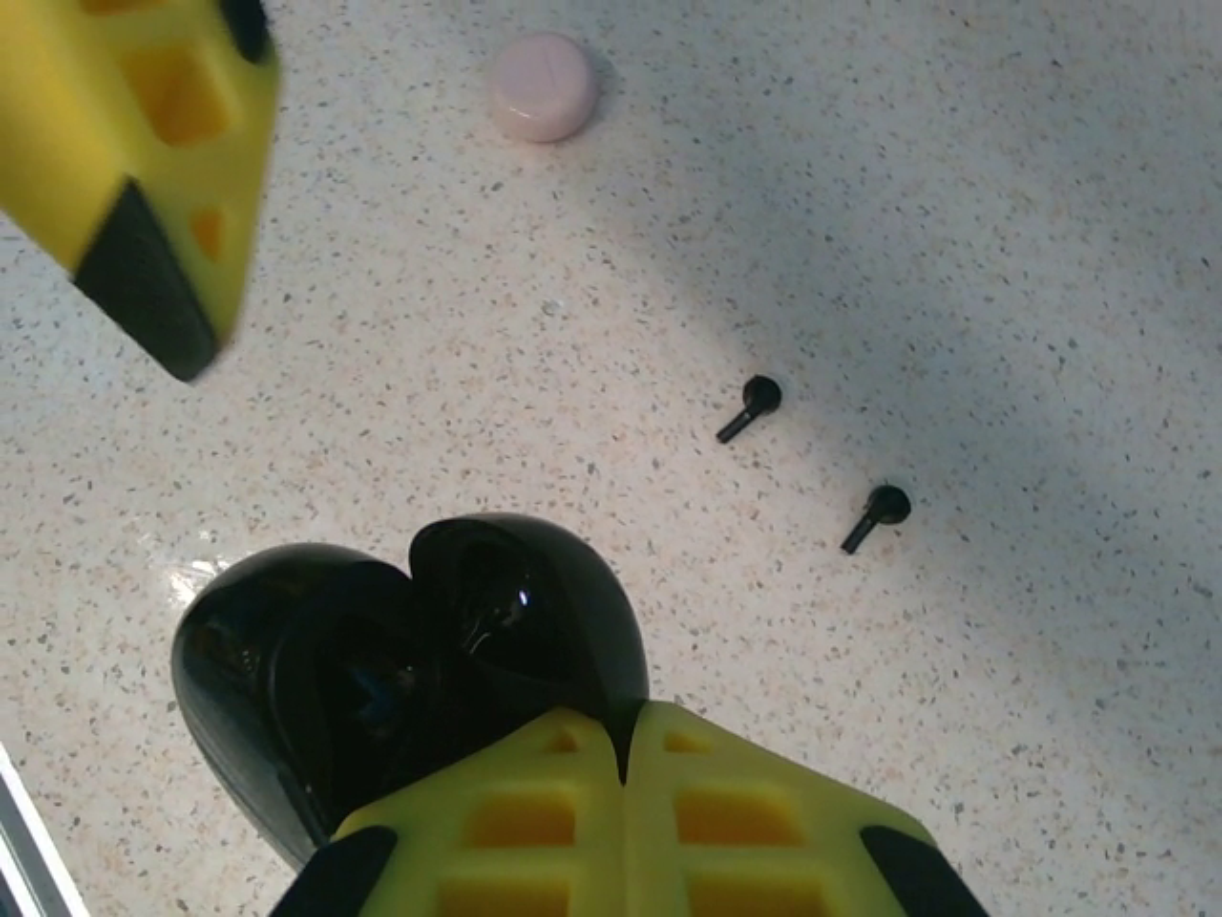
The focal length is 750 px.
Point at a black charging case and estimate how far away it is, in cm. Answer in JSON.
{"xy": [411, 650], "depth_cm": 8.1}
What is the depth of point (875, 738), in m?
0.282
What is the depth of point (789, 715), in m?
0.285
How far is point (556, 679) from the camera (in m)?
0.083
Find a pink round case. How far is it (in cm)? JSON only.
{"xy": [543, 86], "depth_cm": 32.1}
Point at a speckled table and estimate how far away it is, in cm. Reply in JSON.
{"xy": [1032, 230], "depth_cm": 32.0}
